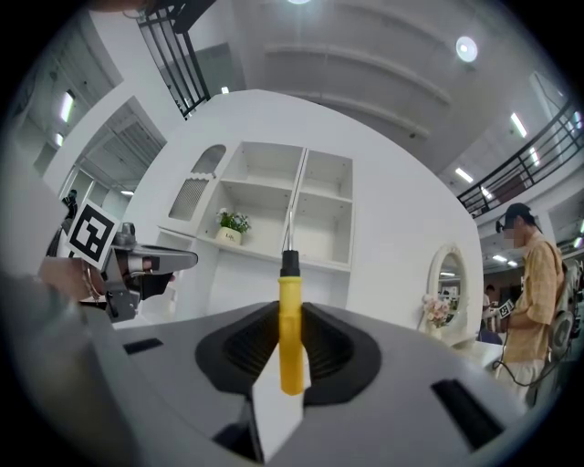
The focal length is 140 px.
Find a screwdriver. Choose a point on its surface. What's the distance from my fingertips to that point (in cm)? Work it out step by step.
Where the fingertips would meet: at (284, 298), depth ≈ 10.7 cm
Screwdriver: at (290, 338), depth ≈ 9.7 cm
Ahead = object depth - fingertip depth = 9.7 - 10.7 = -1.0 cm
Right of the fingertips ≈ 0.5 cm
Down from the fingertips ≈ 3.3 cm
Total distance = √(ahead² + right² + down²) = √((-1.0)² + 0.5² + 3.3²) = 3.5 cm
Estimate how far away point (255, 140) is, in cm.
73.3
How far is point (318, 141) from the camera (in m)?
1.058
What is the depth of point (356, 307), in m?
0.687
